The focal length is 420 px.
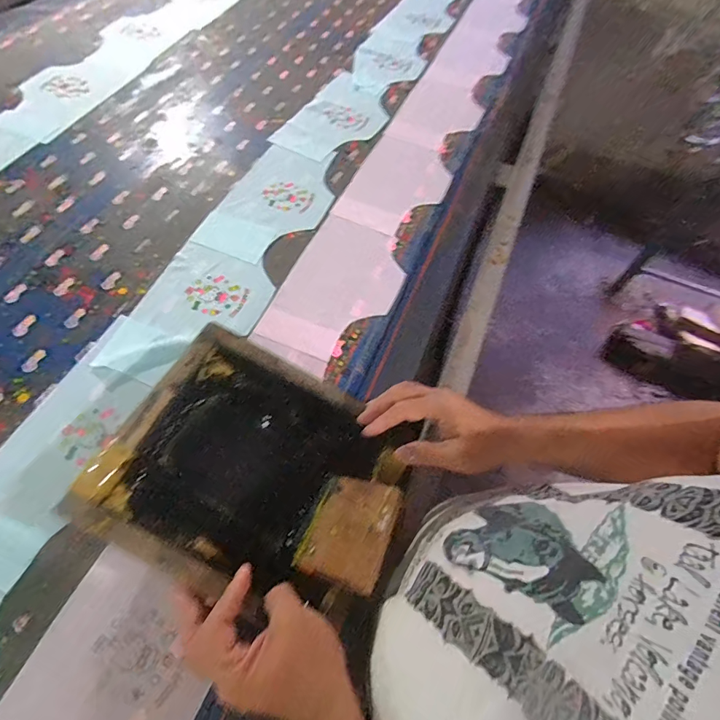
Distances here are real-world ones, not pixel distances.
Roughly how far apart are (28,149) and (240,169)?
385mm

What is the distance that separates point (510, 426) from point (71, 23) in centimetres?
137.5

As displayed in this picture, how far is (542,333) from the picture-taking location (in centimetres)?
191.4

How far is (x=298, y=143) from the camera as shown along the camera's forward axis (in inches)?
32.49

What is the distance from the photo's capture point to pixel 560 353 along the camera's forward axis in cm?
189.0

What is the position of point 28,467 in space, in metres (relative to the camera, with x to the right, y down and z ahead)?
(-0.388, 0.126, 0.486)

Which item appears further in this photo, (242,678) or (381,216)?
(381,216)

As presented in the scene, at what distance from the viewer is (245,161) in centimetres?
79.4

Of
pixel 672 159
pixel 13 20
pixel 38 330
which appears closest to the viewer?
pixel 38 330

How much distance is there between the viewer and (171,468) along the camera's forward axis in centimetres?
45.9

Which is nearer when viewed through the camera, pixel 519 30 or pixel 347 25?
pixel 347 25

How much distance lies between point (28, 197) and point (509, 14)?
142.6cm

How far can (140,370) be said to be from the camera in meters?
0.558

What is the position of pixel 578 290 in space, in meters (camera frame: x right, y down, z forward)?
(1.082, -0.344, 2.054)

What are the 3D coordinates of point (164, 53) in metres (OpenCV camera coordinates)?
(-0.466, -0.729, 0.988)

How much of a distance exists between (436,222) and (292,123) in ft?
1.233

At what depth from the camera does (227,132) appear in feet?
2.757

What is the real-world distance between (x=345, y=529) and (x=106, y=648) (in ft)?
0.858

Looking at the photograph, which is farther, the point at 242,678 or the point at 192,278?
the point at 192,278

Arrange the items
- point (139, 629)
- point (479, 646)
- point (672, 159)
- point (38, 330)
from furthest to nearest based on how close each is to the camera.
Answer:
point (672, 159) > point (38, 330) > point (139, 629) > point (479, 646)

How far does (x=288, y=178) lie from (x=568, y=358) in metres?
1.571

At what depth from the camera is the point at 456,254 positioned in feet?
2.412

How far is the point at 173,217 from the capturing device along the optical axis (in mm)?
699
